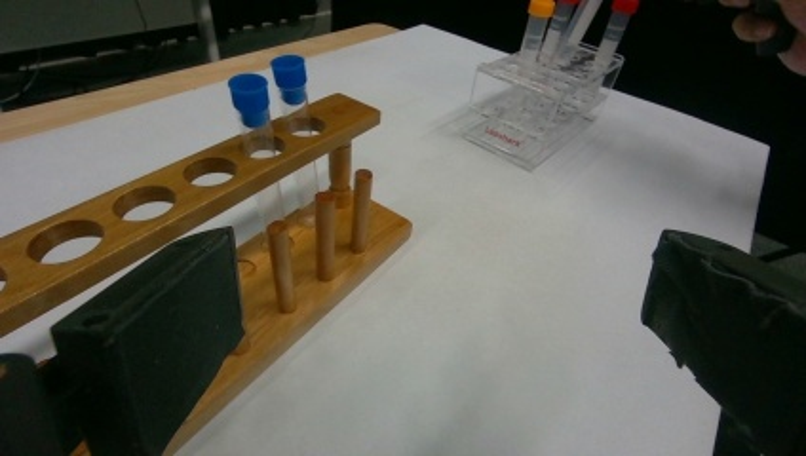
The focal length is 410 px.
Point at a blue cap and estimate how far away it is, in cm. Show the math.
Position in the image: (248, 84)
Endpoints: (247, 74), (252, 127)
Apparent size = √((252 − 247)² + (127 − 74)²) = 53 px
True size ≈ 2.2 cm
Depth = focal length × true size / apparent size = 410 × 2.2 / 53 = 17.0 cm
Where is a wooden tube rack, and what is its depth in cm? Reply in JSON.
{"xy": [42, 284], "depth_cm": 13.3}
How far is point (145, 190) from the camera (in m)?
0.174
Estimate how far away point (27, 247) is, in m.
0.143
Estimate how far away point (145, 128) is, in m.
0.361
